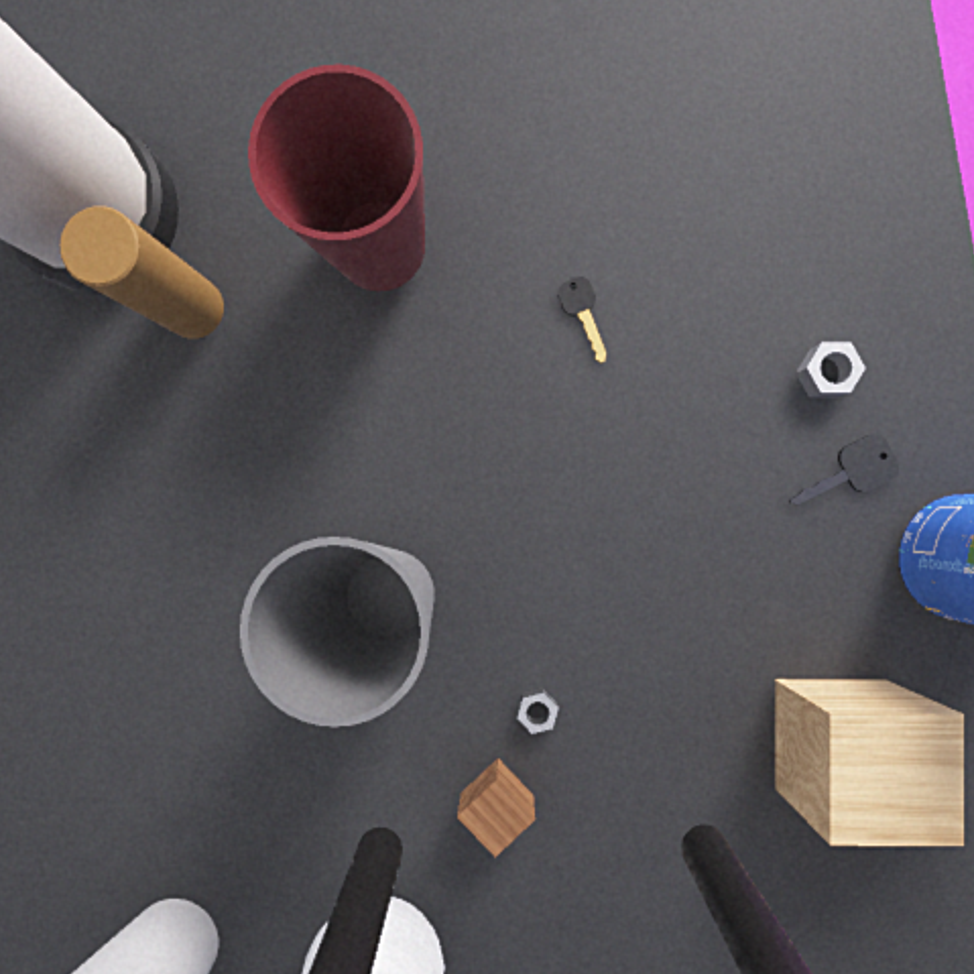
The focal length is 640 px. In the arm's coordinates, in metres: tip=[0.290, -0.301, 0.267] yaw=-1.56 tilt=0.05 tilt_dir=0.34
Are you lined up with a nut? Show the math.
Nut: at (543, 720)
Going straight down, the gripper lands at: (522, 656)
Offset right in the picture ≈ 0.011 m
Offset up in the picture ≈ -0.033 m
Picture right, in the arm's axes = (cos(yaw), sin(yaw)) = (cos(-1.56), sin(-1.56)) = (0.011, -1.000)
Picture up, in the arm's axes = (-sin(yaw), cos(yaw)) = (1.000, 0.011)
Move = offset right × picture right + offset up × picture up = 0.011 × (0.011, -1.000) + (-0.033) × (1.000, 0.011) = (-0.033, -0.011) m
New position = tip + move = (0.290, -0.301) + (-0.033, -0.011) = (0.257, -0.312) m
Distance to move = √((-0.033)² + (-0.011)²) = 0.035 m
Lined up (within 0.02 m)? 0.035 ≥ 0.02, so no
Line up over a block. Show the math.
Block: at (497, 808)
Going straight down, the gripper lands at: (522, 656)
Offset right in the picture ≈ -0.015 m
Offset up in the picture ≈ -0.070 m
Picture right, in the arm's axes = (cos(yaw), sin(yaw)) = (cos(-1.56), sin(-1.56)) = (0.011, -1.000)
Picture up, in the arm's axes = (-sin(yaw), cos(yaw)) = (1.000, 0.011)
Move = offset right × picture right + offset up × picture up = -0.015 × (0.011, -1.000) + (-0.070) × (1.000, 0.011) = (-0.070, 0.014) m
New position = tip + move = (0.290, -0.301) + (-0.070, 0.014) = (0.220, -0.287) m
Distance to move = √((-0.070)² + 0.014²) = 0.071 m
Lined up to begin with (within 0.02 m)? 0.071 ≥ 0.02, so no
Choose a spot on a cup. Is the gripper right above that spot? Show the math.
Cup: at (338, 629)
Going straight down, the gripper lands at: (522, 656)
Offset right in the picture ≈ -0.093 m
Offset up in the picture ≈ 0.021 m
Picture right, in the arm's axes = (cos(yaw), sin(yaw)) = (cos(-1.56), sin(-1.56)) = (0.011, -1.000)
Picture up, in the arm's axes = (-sin(yaw), cos(yaw)) = (1.000, 0.011)
Move = offset right × picture right + offset up × picture up = -0.093 × (0.011, -1.000) + 0.021 × (1.000, 0.011) = (0.020, 0.093) m
New position = tip + move = (0.290, -0.301) + (0.020, 0.093) = (0.310, -0.208) m
Distance to move = √(0.020² + 0.093²) = 0.095 m
Lined up (within 0.02 m)? 0.095 ≥ 0.02, so no
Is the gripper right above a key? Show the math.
Key: at (580, 308)
Going straight down, the gripper lands at: (522, 656)
Offset right in the picture ≈ 0.032 m
Offset up in the picture ≈ 0.188 m
Picture right, in the arm's axes = (cos(yaw), sin(yaw)) = (cos(-1.56), sin(-1.56)) = (0.011, -1.000)
Picture up, in the arm's axes = (-sin(yaw), cos(yaw)) = (1.000, 0.011)
Move = offset right × picture right + offset up × picture up = 0.032 × (0.011, -1.000) + 0.188 × (1.000, 0.011) = (0.188, -0.030) m
New position = tip + move = (0.290, -0.301) + (0.188, -0.030) = (0.478, -0.331) m
Distance to move = √(0.188² + (-0.030)²) = 0.190 m
Lined up (within 0.02 m)? 0.190 ≥ 0.02, so no
